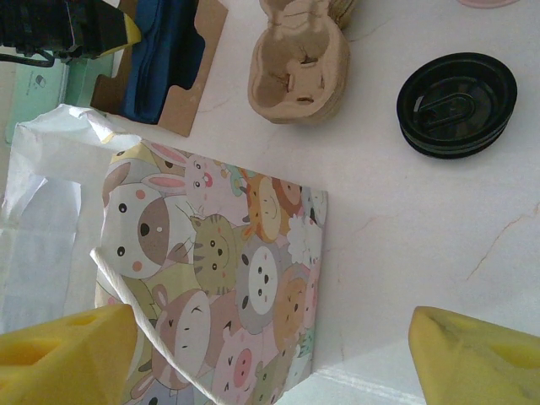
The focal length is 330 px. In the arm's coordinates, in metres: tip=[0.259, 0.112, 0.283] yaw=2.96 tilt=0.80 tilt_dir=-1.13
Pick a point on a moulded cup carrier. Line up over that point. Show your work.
Moulded cup carrier: at (295, 63)
Going straight down, the gripper lands at: (416, 274)
Offset right in the picture ≈ -0.109 m
Offset up in the picture ≈ 0.237 m
Picture right, in the arm's axes = (cos(yaw), sin(yaw)) = (cos(2.96), sin(2.96)) = (-0.984, 0.181)
Picture up, in the arm's axes = (-sin(yaw), cos(yaw)) = (-0.181, -0.984)
Move = offset right * picture right + offset up * picture up = -0.109 * (-0.984, 0.181) + 0.237 * (-0.181, -0.984) = (0.064, -0.253) m
Target = tip + move = (0.259, 0.112) + (0.064, -0.253) = (0.323, -0.141) m
Length of the move = sqrt(0.064^2 + (-0.253)^2) = 0.261 m
Lined up before the move (within 0.02 m)? 0.261 >= 0.02, so no
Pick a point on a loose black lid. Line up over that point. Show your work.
Loose black lid: at (456, 103)
Going straight down, the gripper lands at: (416, 274)
Offset right in the picture ≈ 0.047 m
Offset up in the picture ≈ 0.153 m
Picture right, in the arm's axes = (cos(yaw), sin(yaw)) = (cos(2.96), sin(2.96)) = (-0.984, 0.181)
Picture up, in the arm's axes = (-sin(yaw), cos(yaw)) = (-0.181, -0.984)
Move = offset right * picture right + offset up * picture up = 0.047 * (-0.984, 0.181) + 0.153 * (-0.181, -0.984) = (-0.074, -0.142) m
Target = tip + move = (0.259, 0.112) + (-0.074, -0.142) = (0.185, -0.030) m
Length of the move = sqrt((-0.074)^2 + (-0.142)^2) = 0.160 m
Lined up before the move (within 0.02 m)? 0.160 >= 0.02, so no
